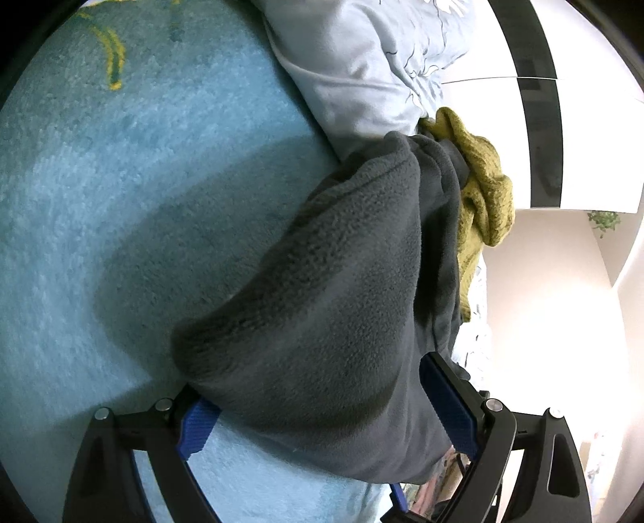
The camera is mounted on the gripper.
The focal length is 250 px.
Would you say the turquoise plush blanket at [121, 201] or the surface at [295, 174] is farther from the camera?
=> the surface at [295, 174]
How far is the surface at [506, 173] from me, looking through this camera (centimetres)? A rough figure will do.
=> roughly 119 centimetres
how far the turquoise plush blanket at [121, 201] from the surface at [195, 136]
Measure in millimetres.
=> roughly 50 millimetres
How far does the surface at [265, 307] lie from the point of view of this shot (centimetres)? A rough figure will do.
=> roughly 6 centimetres
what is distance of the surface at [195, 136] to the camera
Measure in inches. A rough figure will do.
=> roughly 4 inches
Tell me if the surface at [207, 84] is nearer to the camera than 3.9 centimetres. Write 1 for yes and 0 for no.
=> 0
